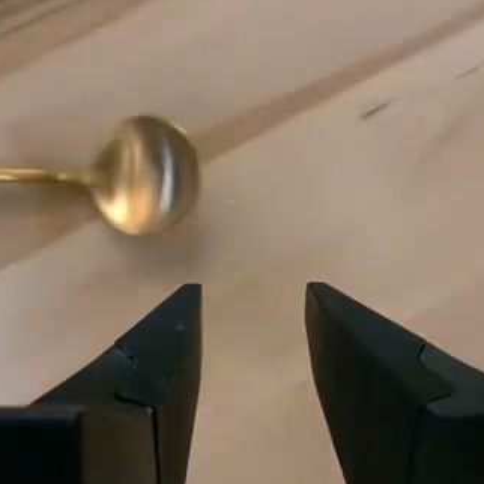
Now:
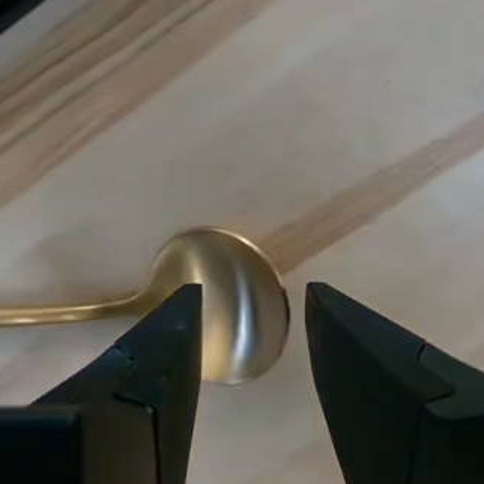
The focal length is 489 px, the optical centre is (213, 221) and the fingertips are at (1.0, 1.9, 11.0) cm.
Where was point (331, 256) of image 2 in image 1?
[239, 153]
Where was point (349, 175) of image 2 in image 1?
[255, 97]
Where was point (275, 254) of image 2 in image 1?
[199, 147]
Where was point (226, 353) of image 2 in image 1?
[151, 209]
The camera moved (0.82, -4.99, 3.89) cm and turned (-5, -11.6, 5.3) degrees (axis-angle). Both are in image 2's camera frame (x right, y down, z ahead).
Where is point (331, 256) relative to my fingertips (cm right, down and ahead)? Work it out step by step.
Same point in image 1: (239, 153)
Lens distortion: small
With the camera's turn undone = (239, 153) rotated by (5, 11.6, -5.3) degrees = (333, 99)
Disparity in y = 99 - 256 = -157 px
Pixels from centre = 99 - 221 = -122 px
Depth = (focal length × move down - pixels from centre × move ahead) / disparity = (489 × (-4.99) - (-122) × 3.89) / (-157) = (-2440.11 - (-474.58)) / (-157) = -1965.53 / (-157) = 12.5 cm
Right of the camera = (x - centre x) × depth / focal length = (331 - 213) × 12.5 / 489 = 3.0 cm
Down from the camera = (y - centre y) × depth / focal length = (256 - 221) × 12.5 / 489 = 0.9 cm
From the fingertips = (right, down, depth) - fingertips = (3.0, 0.9, 12.5) - (1.0, 1.9, 11.0) = (2.0, -1.0, 1.5) cm
If I closed now, would that point be between the fingertips? no
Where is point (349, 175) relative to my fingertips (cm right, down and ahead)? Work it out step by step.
Same point in image 1: (255, 97)
Lens distortion: small
With the camera's turn undone = (255, 97) rotated by (5, 11.6, -5.3) degrees = (346, 36)
Disparity in y = 36 - 175 = -139 px
Pixels from centre = 36 - 221 = -185 px
Depth = (focal length × move down - pixels from centre × move ahead) / disparity = (489 × (-4.99) - (-185) × 3.89) / (-139) = (-2440.11 - (-719.65)) / (-139) = -1720.46 / (-139) = 12.4 cm
Right of the camera = (x - centre x) × depth / focal length = (349 - 213) × 12.4 / 489 = 3.4 cm
Down from the camera = (y - centre y) × depth / focal length = (175 - 221) × 12.4 / 489 = -1.2 cm
From the fingertips = (right, down, depth) - fingertips = (3.4, -1.2, 12.4) - (1.0, 1.9, 11.0) = (2.4, -3.1, 1.4) cm
If I closed now, would that point be between the fingertips? no
